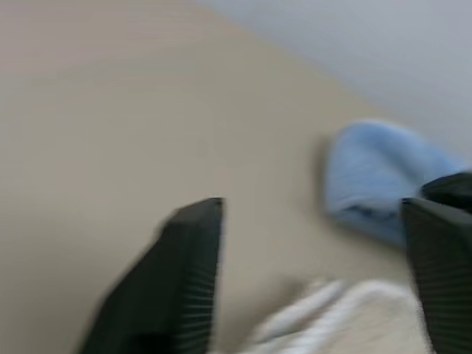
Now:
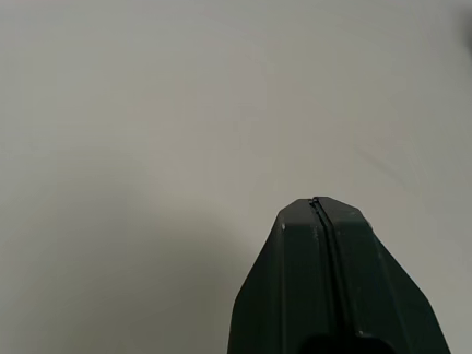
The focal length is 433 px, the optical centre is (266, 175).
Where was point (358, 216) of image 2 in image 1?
on the gripper
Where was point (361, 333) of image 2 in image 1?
on the gripper
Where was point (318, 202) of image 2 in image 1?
on the gripper
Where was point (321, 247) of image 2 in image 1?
on the gripper
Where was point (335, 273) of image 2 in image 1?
on the gripper
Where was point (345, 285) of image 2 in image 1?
on the gripper
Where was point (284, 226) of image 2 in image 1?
on the gripper
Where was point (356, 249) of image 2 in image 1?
on the gripper
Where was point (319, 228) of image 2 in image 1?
on the gripper
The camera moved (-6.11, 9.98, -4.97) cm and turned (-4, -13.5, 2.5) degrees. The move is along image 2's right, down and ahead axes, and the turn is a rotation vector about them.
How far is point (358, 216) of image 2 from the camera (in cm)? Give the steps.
In image 1: it moves with the camera, so can't triangulate
Depth ≈ 7.7 cm
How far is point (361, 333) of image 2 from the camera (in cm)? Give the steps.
In image 1: it moves with the camera, so can't triangulate
Depth ≈ 5.8 cm
